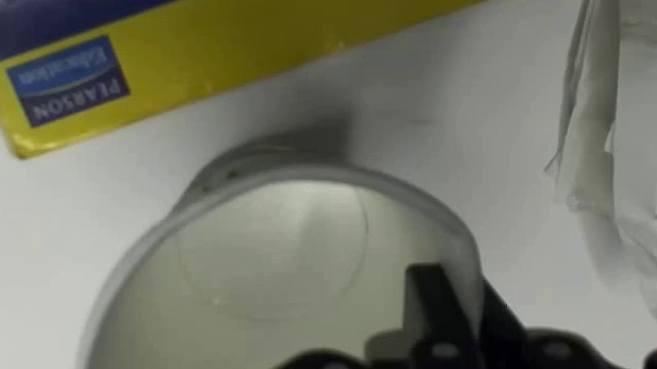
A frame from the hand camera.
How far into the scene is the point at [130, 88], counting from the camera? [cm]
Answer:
about 19.4 cm
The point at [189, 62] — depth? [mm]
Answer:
about 193 mm
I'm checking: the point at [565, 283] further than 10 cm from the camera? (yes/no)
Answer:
yes
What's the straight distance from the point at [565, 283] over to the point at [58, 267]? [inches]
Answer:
about 6.8 in
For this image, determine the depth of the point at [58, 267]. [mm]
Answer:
about 249 mm
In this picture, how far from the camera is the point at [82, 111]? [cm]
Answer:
about 19.4 cm
